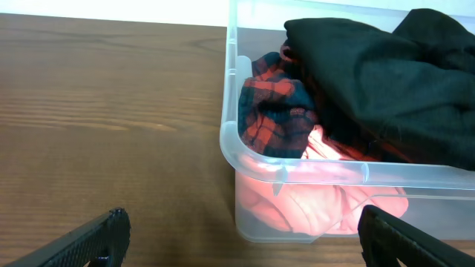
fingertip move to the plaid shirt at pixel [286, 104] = right by 4.1 centimeters; up by 0.4 centimeters; forward by 12.4 centimeters
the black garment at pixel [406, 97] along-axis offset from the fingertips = 7.8 centimeters
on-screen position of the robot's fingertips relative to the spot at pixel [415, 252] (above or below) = above
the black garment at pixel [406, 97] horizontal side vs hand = right
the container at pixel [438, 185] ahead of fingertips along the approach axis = 2.9 centimeters
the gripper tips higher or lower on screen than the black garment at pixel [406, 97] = lower
